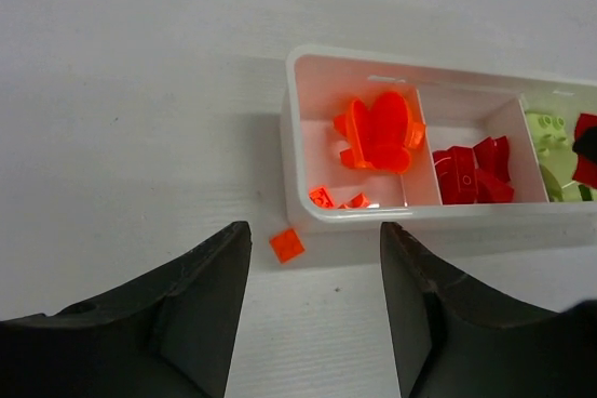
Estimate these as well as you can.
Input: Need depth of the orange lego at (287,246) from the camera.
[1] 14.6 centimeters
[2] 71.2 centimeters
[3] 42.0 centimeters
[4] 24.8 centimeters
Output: [4]
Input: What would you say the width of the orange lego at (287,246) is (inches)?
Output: 0.6 inches
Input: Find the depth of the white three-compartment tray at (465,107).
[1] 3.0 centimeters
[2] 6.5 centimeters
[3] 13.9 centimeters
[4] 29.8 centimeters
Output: [4]
